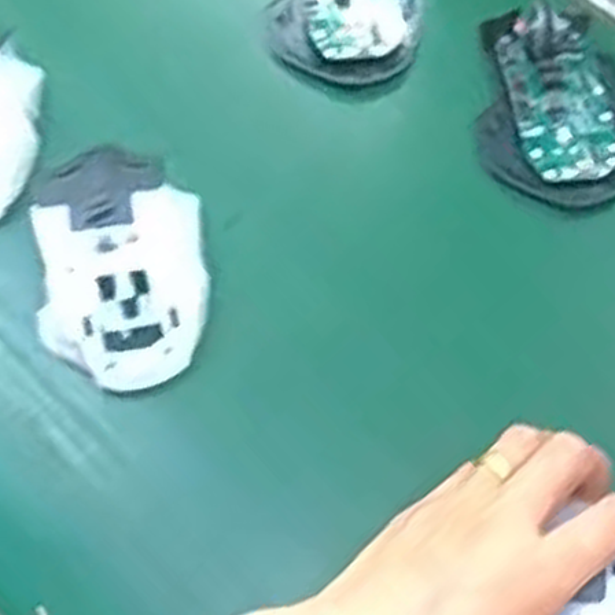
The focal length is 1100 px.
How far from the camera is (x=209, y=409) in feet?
1.531

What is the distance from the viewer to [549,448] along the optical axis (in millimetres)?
375

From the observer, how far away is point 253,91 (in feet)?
1.809

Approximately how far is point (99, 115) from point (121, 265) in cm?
11.1

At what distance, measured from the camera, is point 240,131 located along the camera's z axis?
536 millimetres

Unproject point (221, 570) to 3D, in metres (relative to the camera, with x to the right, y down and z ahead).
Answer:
(-0.034, 0.105, 0.440)

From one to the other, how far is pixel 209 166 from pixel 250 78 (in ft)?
0.195

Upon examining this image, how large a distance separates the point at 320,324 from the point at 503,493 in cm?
14.9

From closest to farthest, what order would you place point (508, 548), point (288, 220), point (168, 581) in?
point (508, 548), point (168, 581), point (288, 220)

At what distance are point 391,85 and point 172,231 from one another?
0.145 m

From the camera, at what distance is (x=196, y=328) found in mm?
467

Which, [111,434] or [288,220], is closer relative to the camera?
[111,434]

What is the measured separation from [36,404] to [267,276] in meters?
0.113

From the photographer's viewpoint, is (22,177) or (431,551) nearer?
(431,551)

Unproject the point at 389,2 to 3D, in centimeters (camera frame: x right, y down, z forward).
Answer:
(4.3, -15.3, 57.1)

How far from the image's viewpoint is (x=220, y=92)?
0.551 metres

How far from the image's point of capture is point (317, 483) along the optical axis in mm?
461

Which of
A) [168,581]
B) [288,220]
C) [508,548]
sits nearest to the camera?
[508,548]

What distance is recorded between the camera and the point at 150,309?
0.464 meters

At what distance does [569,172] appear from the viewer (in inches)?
19.84

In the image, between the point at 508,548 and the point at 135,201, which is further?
the point at 135,201

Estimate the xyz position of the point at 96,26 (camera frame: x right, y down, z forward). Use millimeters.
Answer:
(-102, -138, 582)

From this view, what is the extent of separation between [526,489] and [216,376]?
0.524 ft
